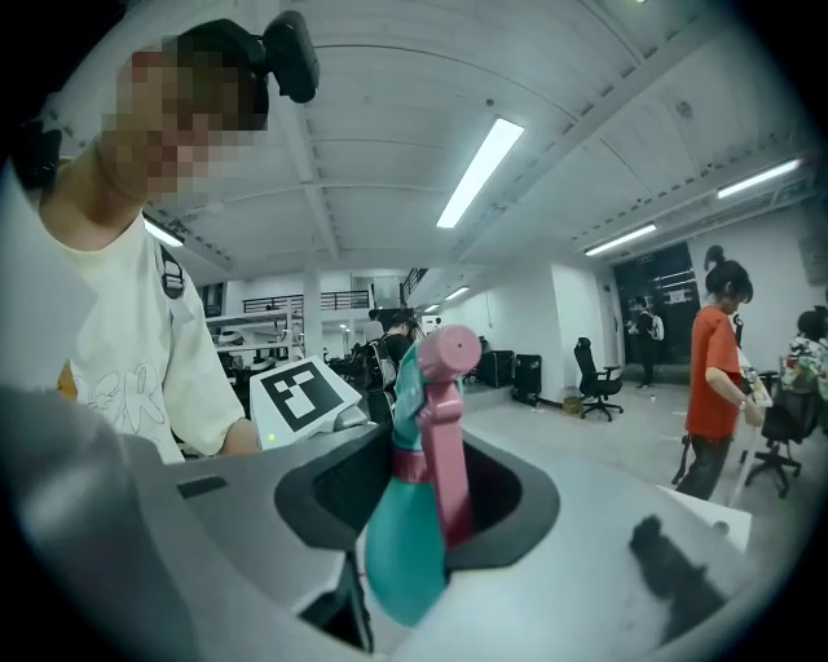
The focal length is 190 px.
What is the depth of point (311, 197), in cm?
161.1
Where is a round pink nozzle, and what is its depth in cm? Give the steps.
Location: (449, 352)
Edges: (420, 370), (475, 337)
Size in the image = √((475 - 420)² + (370 - 337)²) = 64 px
Real size ≈ 2.6 cm
Depth = focal length × real size / size in the image = 190 × 2.6 / 64 = 7.7 cm
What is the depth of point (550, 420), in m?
2.58
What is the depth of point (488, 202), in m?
2.20
